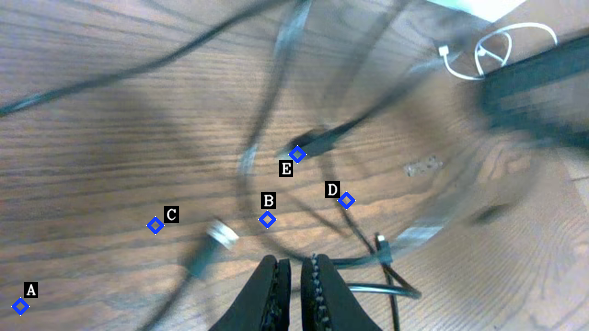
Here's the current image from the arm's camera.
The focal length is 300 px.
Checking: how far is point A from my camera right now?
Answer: about 15.3 cm
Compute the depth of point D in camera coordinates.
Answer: about 29.2 cm
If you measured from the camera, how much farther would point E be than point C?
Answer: about 8.1 cm
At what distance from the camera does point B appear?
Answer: about 24.2 cm
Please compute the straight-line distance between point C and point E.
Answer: about 13.4 cm
